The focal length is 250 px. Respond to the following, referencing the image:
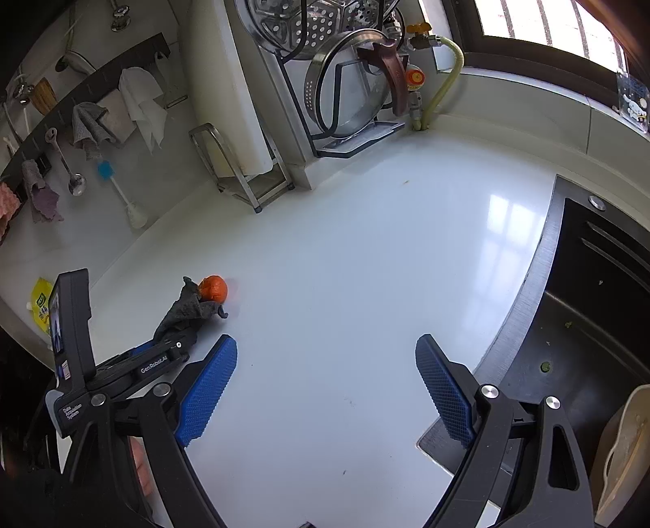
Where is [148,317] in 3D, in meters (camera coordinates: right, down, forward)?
(-0.267, 0.060, 0.304)

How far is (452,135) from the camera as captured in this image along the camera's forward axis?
1.308ft

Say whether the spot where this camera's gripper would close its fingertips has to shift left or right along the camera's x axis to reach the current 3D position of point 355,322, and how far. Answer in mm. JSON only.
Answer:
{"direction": "right", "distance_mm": 24}

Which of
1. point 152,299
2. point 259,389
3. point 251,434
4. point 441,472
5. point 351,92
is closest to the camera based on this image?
point 441,472

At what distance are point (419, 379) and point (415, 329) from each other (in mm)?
42

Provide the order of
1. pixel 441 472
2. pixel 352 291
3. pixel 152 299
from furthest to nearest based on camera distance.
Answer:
pixel 152 299
pixel 352 291
pixel 441 472

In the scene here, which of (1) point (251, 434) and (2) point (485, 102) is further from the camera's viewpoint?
(2) point (485, 102)

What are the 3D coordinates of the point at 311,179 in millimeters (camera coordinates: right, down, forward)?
(-23, -154, 372)

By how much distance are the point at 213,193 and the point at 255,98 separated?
278mm

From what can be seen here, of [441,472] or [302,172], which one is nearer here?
[441,472]

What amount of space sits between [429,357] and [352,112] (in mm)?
375

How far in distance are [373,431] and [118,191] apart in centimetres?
59.9

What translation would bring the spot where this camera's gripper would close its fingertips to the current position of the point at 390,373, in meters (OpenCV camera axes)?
(0.046, 0.034, 0.042)

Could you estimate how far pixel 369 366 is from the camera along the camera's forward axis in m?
0.180

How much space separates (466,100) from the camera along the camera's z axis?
1.105ft

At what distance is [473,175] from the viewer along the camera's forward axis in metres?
0.296

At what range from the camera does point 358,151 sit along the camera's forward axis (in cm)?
32.5

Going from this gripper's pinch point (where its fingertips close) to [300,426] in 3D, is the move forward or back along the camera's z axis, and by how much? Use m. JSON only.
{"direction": "forward", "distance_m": 0.033}

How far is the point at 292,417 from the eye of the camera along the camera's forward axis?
0.552 ft

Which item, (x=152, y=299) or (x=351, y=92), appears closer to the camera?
(x=351, y=92)

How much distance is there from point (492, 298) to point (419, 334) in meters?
0.074

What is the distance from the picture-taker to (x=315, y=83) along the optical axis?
9.19 inches

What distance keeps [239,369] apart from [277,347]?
4.2 centimetres

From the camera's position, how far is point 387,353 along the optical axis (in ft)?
0.597

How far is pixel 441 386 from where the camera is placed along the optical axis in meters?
0.081

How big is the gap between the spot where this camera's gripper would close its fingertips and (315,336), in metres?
0.084

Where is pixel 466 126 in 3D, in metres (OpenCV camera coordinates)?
(0.283, -0.304, 0.376)
